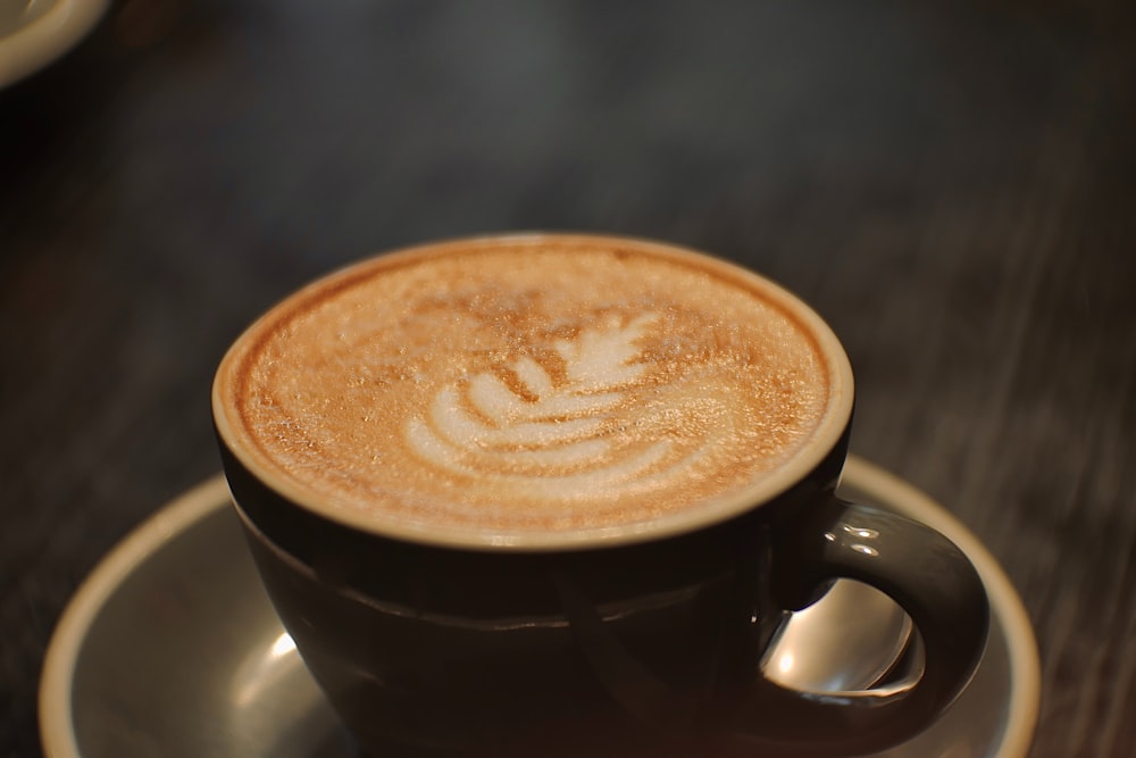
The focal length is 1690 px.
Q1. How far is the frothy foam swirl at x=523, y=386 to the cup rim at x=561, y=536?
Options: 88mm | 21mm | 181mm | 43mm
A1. 43mm

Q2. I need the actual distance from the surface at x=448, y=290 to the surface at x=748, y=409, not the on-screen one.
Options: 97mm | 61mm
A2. 61mm

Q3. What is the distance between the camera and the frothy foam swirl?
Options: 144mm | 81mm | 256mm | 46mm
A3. 256mm

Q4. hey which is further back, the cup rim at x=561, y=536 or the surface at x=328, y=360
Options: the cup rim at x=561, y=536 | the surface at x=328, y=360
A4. the surface at x=328, y=360

